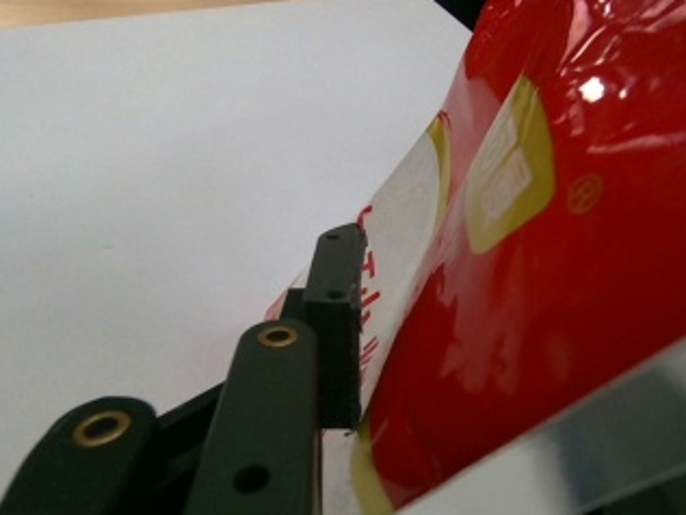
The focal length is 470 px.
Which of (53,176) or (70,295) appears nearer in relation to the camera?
(70,295)

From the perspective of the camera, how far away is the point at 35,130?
9.76 inches

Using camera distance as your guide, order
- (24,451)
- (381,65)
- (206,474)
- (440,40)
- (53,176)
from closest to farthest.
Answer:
(206,474) < (24,451) < (53,176) < (381,65) < (440,40)

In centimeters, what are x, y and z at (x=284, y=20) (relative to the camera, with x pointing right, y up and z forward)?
(-5.0, 20.6, 40.9)

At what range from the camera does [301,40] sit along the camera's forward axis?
402mm

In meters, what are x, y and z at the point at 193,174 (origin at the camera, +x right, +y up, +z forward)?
(-0.084, 0.047, 0.271)

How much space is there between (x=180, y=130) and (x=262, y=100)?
0.07 metres

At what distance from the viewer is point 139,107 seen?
11.27 inches

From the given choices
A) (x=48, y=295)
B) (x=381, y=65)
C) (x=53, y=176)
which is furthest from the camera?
(x=381, y=65)

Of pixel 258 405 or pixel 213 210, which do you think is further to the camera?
pixel 213 210

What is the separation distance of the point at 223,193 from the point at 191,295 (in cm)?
7.0

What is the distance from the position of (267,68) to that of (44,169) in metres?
0.18

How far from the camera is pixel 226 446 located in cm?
5.6

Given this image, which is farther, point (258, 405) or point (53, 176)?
point (53, 176)

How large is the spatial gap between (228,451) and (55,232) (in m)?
0.20

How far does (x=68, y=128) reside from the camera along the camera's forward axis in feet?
0.84

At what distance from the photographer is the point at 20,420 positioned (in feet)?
0.57

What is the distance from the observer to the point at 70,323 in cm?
19.9

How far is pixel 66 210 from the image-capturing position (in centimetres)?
22.8

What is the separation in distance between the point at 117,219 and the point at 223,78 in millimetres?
146

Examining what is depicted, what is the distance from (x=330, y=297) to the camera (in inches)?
3.38

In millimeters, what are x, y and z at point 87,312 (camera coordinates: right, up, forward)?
(-108, -24, 204)
